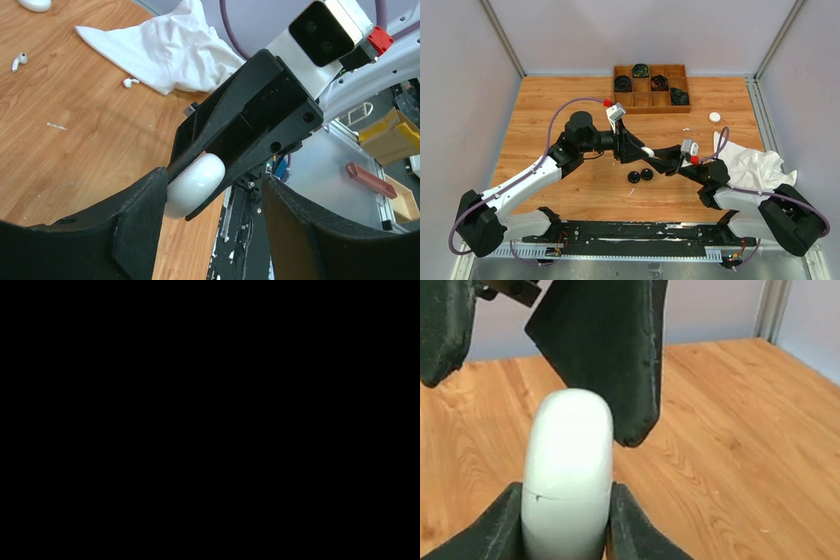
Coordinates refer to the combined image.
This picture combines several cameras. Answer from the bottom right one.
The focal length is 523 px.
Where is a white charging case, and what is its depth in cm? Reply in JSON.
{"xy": [570, 446], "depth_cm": 11.6}
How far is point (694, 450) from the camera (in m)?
0.591
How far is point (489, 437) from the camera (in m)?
0.585
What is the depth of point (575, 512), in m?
0.111
